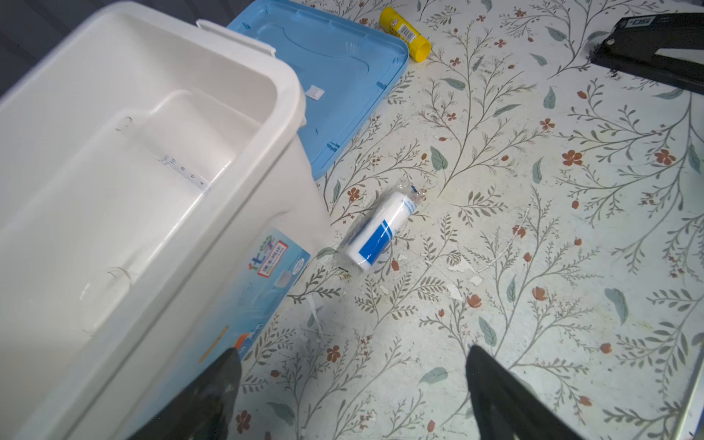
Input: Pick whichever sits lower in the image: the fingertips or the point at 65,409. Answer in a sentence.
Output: In the image, the point at 65,409 appears lower than the fingertips.
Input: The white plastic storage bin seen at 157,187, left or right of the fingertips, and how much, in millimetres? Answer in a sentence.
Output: The horizontal offset in the image from the tool tip to the white plastic storage bin seen at 157,187 is 227 mm to the left.
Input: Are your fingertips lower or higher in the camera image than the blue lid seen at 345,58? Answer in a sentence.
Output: In the camera image, the fingertips appear lower than the blue lid seen at 345,58.
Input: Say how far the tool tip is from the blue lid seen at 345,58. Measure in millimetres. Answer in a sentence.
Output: From the fingertips, the distance to the blue lid seen at 345,58 comes to 393 mm.
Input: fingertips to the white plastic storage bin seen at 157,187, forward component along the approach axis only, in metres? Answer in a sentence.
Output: In the pointing direction, the distance still to close between the jaws and the white plastic storage bin seen at 157,187 is 0.219 m.
